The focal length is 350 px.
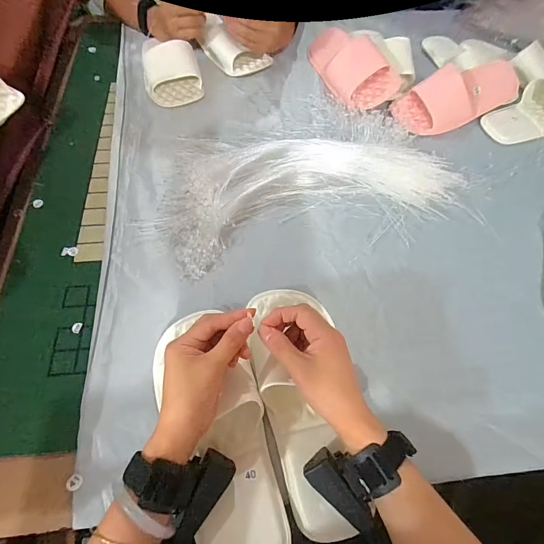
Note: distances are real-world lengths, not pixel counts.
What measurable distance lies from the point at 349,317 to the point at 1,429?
41.3 cm

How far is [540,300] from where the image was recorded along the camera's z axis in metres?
0.467

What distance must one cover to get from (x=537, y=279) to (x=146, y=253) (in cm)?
54.4

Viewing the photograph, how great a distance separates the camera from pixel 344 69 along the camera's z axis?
62.9cm

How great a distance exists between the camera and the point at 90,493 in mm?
352

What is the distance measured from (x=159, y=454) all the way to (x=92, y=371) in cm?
16.3

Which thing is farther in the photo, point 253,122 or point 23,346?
point 253,122

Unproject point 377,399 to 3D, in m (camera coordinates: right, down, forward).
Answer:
(0.120, 0.145, 0.397)

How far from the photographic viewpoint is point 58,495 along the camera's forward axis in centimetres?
35.2

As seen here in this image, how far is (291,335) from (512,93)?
0.651 meters

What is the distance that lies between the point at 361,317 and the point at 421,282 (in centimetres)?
10.8

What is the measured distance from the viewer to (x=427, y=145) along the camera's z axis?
2.010 ft

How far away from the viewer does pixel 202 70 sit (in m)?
0.675

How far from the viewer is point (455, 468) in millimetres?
367

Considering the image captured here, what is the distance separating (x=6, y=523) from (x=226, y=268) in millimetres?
348

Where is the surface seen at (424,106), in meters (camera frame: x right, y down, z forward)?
(0.273, -0.296, 0.625)

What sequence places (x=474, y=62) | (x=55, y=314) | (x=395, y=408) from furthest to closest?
(x=474, y=62)
(x=55, y=314)
(x=395, y=408)

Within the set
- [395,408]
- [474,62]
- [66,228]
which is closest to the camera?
[395,408]

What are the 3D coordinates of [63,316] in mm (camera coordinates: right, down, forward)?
(-259, 55, 434)

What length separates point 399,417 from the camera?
38.9cm

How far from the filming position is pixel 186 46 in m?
0.648

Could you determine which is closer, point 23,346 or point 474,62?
point 23,346
